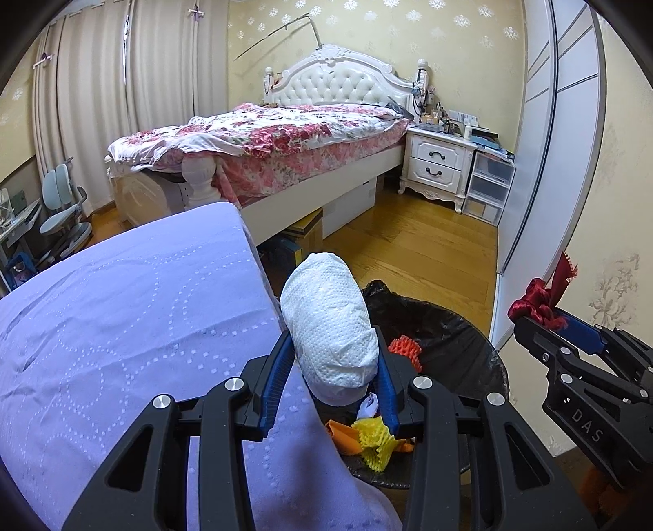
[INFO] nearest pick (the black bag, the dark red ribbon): the dark red ribbon
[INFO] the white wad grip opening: 3.3 cm
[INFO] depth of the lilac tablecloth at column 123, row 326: 16.8 cm
